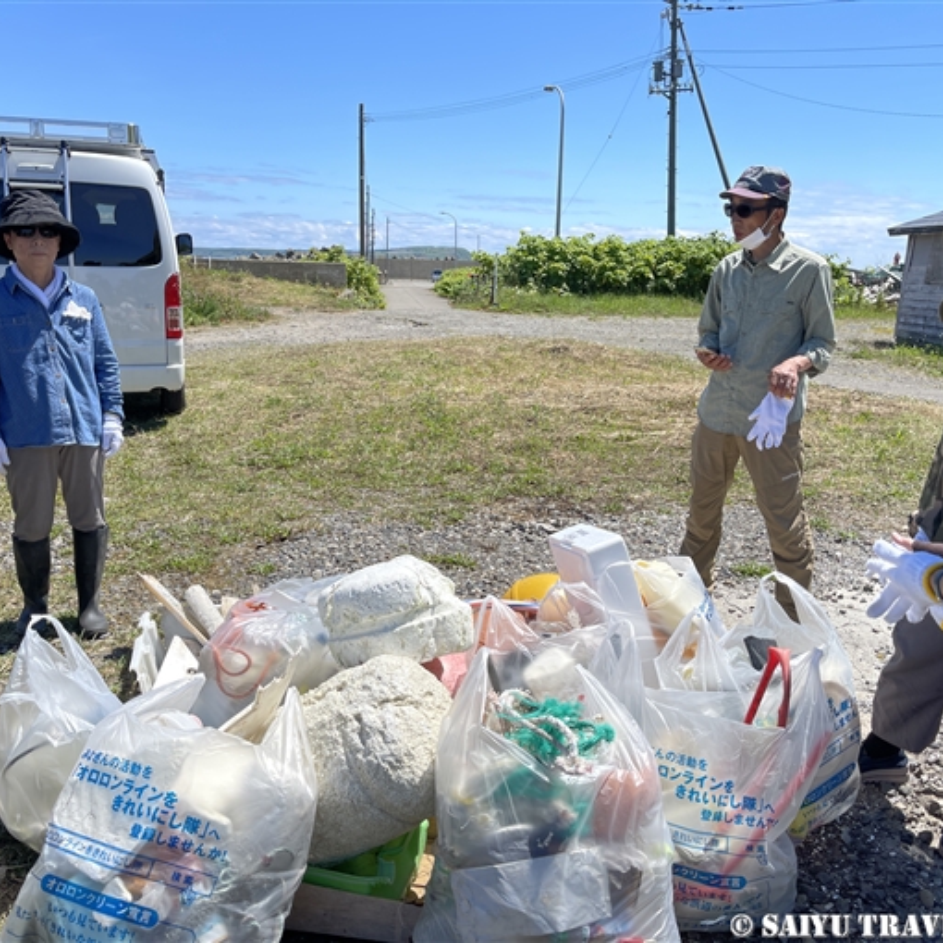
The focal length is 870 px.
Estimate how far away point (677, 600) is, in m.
2.871
